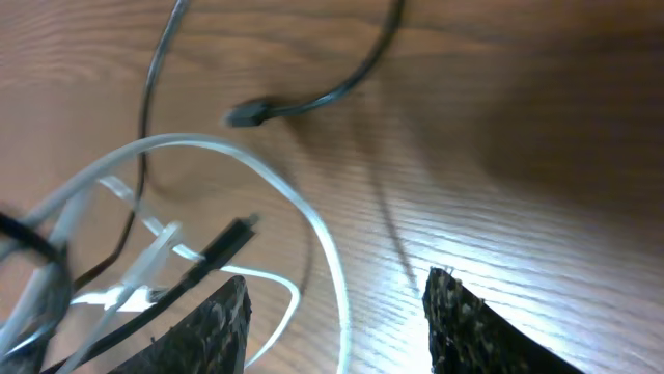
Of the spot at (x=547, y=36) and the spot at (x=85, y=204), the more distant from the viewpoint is the spot at (x=85, y=204).
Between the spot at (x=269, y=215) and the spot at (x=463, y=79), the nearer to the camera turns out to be the spot at (x=463, y=79).
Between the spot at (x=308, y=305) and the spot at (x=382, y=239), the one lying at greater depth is the spot at (x=308, y=305).
